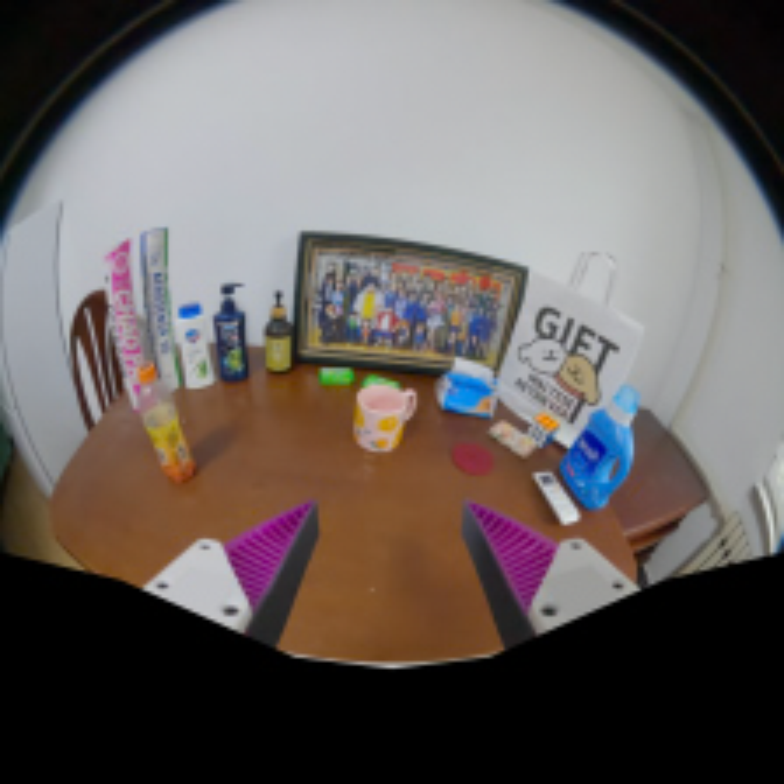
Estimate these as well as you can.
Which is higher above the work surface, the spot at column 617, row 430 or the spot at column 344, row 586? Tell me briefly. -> It's the spot at column 617, row 430.
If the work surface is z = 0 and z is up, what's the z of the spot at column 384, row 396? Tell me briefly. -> Its height is 7.7cm.
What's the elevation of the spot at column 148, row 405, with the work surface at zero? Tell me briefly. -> It's 16.6cm up.
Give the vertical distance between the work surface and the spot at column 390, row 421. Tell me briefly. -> It's 7.7cm up.
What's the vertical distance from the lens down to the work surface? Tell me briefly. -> The camera is at 41.2cm.
